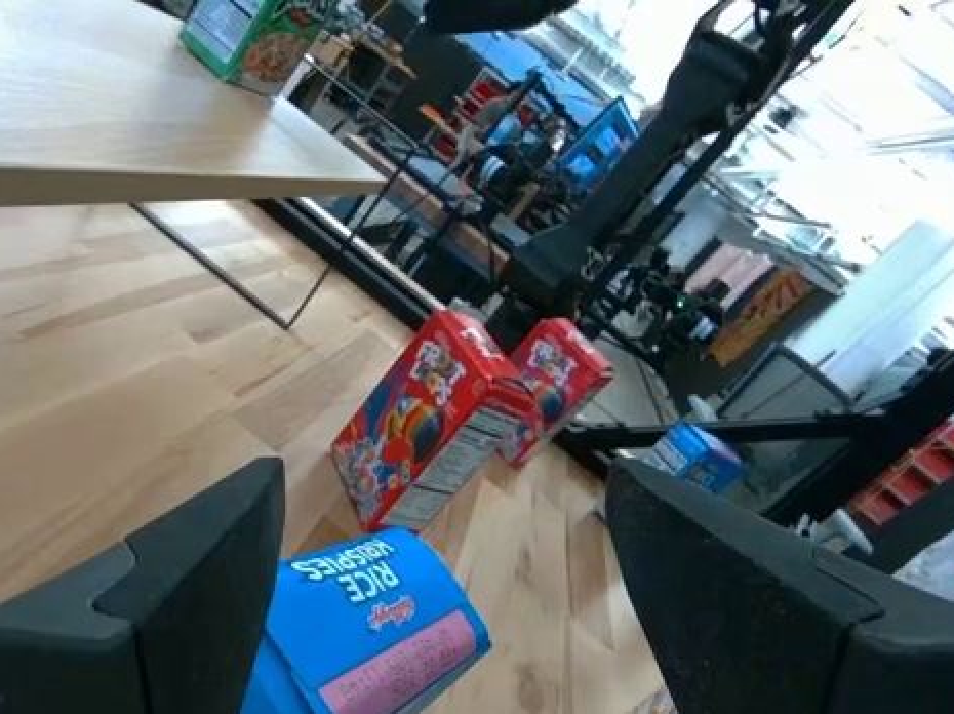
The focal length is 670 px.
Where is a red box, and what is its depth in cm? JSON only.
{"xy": [446, 407], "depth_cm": 37.4}
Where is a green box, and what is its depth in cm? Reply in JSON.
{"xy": [251, 37], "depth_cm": 40.4}
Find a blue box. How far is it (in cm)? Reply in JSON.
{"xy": [688, 452], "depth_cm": 60.3}
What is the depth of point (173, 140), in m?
0.255
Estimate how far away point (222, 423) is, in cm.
39.5
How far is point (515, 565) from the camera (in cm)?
47.9
